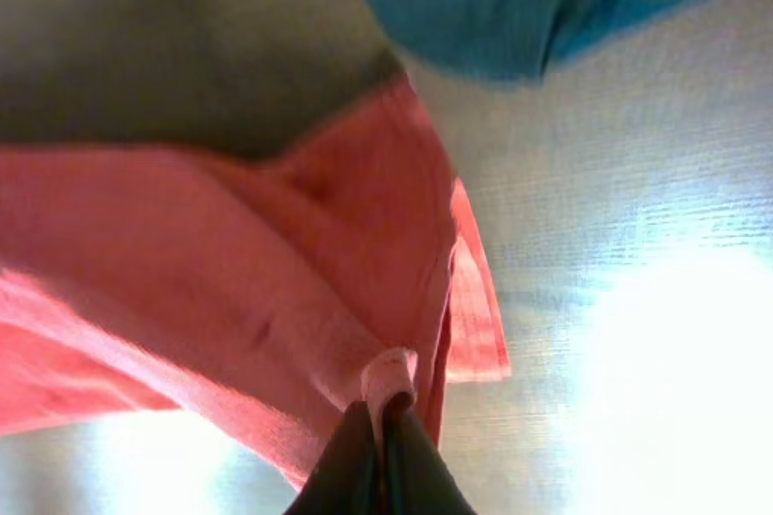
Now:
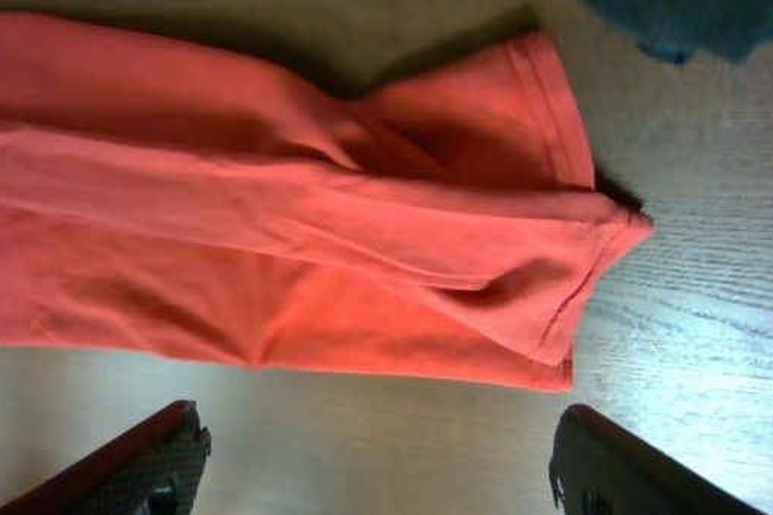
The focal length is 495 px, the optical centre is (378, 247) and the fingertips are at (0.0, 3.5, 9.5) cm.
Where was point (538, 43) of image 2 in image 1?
[399, 84]
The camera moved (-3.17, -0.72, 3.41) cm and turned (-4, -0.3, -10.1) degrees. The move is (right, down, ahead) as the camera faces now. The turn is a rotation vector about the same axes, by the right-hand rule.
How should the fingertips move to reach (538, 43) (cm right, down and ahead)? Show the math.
In image 1: (399, 84)
Lens distortion: small
With the camera's turn undone = (399, 84) rotated by (4, 0.3, 10.1) degrees = (434, 52)
Disparity in x = 434 - 538 = -104 px
Pixels from centre = 434 - 378 = 56 px
Depth = (focal length * move right - pixels from centre * move ahead) / disparity = (495 * (-3.17) - 56 * 3.41) / (-104) = (-1569.15 - 190.96) / (-104) = -1760.11 / (-104) = 16.9 cm
Right of the camera = (x - centre x) * depth / focal length = (538 - 378) * 16.9 / 495 = 5.5 cm
Down from the camera = (y - centre y) * depth / focal length = (43 - 247) * 16.9 / 495 = -7.0 cm
From the fingertips = (right, down, depth) - fingertips = (5.5, -7.0, 16.9) - (0.0, 3.5, 9.5) = (5.5, -10.5, 7.4) cm
Would closing now pinch that exact spot? no
